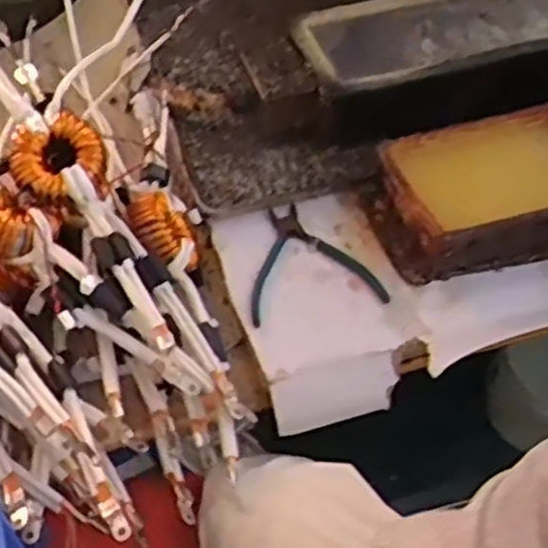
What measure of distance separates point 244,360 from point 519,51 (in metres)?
0.479

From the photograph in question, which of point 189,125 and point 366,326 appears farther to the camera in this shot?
point 189,125

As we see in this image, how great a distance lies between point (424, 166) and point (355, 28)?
17.3cm

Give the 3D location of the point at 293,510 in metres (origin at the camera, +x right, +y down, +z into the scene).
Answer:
(0.015, 0.183, 0.591)

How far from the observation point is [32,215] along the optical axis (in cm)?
63.0

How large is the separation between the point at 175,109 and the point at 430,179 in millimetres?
289

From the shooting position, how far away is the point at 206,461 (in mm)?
614

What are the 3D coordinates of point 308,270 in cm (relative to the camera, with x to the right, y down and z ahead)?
(3.2, -0.3, 74.1)

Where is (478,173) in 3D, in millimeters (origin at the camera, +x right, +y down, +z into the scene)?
(213, -104, 827)

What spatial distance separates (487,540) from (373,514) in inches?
9.24

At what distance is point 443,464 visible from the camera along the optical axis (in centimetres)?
158.3

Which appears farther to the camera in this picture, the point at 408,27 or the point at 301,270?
the point at 408,27

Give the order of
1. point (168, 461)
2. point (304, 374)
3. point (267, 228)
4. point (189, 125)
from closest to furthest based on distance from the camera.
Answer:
point (168, 461) → point (304, 374) → point (267, 228) → point (189, 125)

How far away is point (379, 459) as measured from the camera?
158.4 cm

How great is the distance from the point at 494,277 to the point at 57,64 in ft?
1.905

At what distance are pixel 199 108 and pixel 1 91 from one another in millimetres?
236

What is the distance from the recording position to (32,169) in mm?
647

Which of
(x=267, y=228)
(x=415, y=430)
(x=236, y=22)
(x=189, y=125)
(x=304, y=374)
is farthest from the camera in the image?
(x=415, y=430)

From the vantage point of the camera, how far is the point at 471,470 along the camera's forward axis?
158.0 centimetres

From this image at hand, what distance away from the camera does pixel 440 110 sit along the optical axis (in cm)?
94.7

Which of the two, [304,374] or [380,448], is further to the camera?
[380,448]

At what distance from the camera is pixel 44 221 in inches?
24.85

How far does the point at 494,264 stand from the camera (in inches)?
29.83
